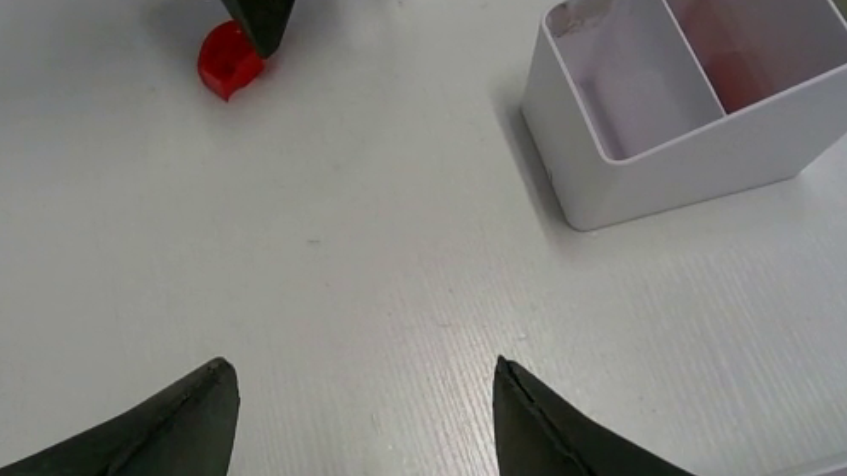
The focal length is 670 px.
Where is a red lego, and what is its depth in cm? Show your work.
Location: (225, 58)
Edges: (207, 36), (245, 86)
Span in pixels = √((245 - 207)² + (86 - 36)²) = 63 px
Physical span ≈ 3.6 cm
Distance from the camera = focal length × physical span / span in pixels = 670 × 3.6 / 63 = 38.3 cm
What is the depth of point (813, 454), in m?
0.322
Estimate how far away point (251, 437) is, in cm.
32.7
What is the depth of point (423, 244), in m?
0.362
